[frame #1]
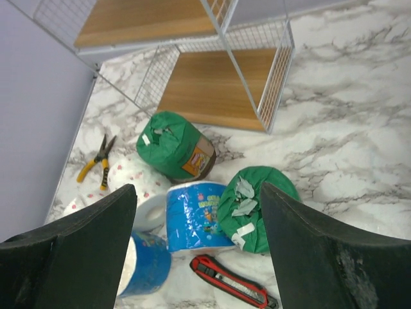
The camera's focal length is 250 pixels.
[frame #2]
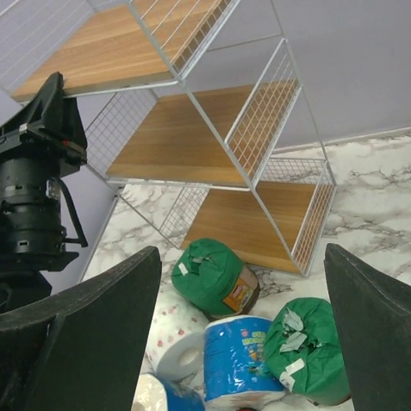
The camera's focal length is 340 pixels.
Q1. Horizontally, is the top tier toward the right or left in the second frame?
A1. left

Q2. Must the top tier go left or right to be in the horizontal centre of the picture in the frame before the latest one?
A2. right

